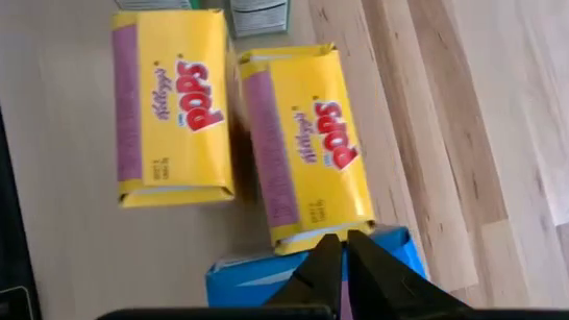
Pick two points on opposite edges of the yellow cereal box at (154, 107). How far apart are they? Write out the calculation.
Physical size ≈ 3.8 cm
Endpoints: (116, 109), (226, 105)
Size in pixels = √((226 − 116)² + (109 − 105)²) = 110 px
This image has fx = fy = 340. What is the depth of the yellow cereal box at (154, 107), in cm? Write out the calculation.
Depth = focal length × physical size / size in pixels = 340 × 3.8 / 110 = 11.7 cm
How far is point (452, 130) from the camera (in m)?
0.314
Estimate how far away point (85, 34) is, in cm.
27.7
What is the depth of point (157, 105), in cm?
11.7
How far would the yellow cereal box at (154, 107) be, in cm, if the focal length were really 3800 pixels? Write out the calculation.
Depth = focal length × physical size / size in pixels = 3800 × 3.8 / 110 = 131.3 cm
